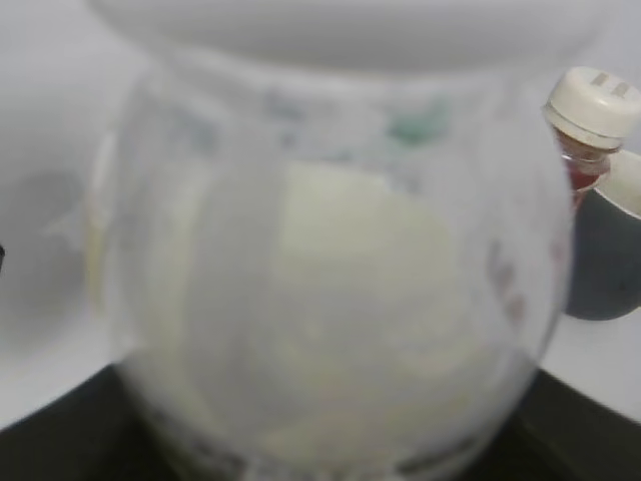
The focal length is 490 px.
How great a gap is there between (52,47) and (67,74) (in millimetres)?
41

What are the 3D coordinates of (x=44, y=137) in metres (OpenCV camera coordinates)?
(-0.179, -0.054, 0.320)

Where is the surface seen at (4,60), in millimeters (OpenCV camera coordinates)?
(-236, -120, 368)

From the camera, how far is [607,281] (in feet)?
0.924

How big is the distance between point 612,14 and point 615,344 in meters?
0.221

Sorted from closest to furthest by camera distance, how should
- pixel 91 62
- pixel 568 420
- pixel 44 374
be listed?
pixel 568 420, pixel 44 374, pixel 91 62

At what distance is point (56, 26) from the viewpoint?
0.416 metres

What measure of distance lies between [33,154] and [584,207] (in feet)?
1.072

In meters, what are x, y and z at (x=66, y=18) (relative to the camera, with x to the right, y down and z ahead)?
(-0.222, -0.176, 0.429)

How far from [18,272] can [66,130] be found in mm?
119

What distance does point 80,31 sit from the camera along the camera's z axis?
0.417 m

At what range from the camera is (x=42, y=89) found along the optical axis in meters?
0.353

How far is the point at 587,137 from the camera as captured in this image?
0.571 ft

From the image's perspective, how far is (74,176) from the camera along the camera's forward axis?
30.2cm

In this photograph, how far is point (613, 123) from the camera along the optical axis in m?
0.170

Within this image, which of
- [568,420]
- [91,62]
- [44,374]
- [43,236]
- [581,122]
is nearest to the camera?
[568,420]

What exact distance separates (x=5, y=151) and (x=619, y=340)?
1.302 feet

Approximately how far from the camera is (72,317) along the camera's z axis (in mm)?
237

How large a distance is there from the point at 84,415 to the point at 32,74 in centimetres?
36.7

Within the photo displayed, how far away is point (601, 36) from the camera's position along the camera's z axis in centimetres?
34.8

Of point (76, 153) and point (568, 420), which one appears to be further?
point (76, 153)

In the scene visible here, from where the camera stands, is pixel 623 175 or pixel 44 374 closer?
pixel 44 374
